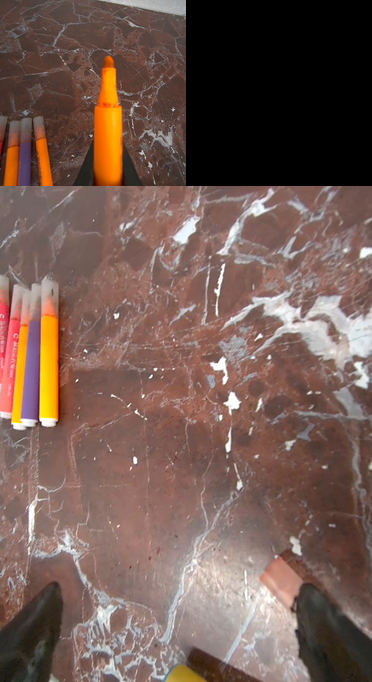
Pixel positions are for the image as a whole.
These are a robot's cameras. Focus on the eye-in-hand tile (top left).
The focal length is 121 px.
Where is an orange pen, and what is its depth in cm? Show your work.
Position in the image: (108, 129)
Opposite edges: (94, 121), (122, 121)
Apparent span = 122 - 94 = 28 px
Physical span ~ 1.4 cm
Depth = focal length * physical span / apparent span = 121 * 1.4 / 28 = 6.0 cm
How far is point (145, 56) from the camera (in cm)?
37.3
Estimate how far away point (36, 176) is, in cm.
18.2
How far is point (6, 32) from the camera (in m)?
0.277
